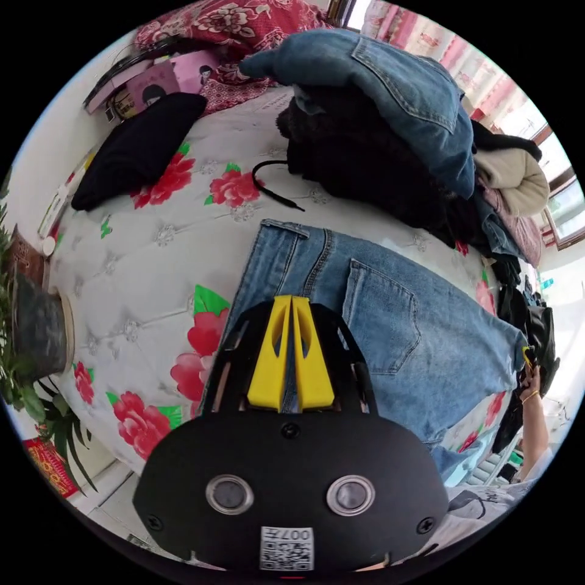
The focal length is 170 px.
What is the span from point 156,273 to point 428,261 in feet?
1.43

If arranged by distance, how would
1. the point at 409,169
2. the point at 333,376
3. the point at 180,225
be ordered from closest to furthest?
the point at 333,376, the point at 409,169, the point at 180,225

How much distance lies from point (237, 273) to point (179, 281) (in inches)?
3.13

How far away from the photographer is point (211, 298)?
0.19m

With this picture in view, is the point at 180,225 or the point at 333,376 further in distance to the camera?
the point at 180,225

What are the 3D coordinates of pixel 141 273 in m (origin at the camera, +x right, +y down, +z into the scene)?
(-0.216, -0.033, 0.184)

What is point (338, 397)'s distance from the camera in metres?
0.06

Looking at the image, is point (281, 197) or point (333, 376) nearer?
point (333, 376)

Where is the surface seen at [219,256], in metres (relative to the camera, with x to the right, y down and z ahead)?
(-0.095, -0.051, 0.201)

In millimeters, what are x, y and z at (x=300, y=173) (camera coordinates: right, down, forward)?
(11, -199, 234)

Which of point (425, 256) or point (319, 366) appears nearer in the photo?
point (319, 366)

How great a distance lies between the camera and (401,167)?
0.518ft

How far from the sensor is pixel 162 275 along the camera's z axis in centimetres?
18.8

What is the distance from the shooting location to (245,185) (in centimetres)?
22.1

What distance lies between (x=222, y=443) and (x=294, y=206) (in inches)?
10.09

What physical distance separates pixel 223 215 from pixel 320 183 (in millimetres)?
156

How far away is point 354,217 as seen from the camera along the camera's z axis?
23.7 cm

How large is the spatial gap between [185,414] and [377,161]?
0.41 m

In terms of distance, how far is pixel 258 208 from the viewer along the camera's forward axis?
0.22 m

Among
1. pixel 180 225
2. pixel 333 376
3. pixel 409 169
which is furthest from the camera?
pixel 180 225

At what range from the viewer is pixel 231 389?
63 millimetres

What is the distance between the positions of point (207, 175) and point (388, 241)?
1.023ft

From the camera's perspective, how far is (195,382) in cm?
17.6
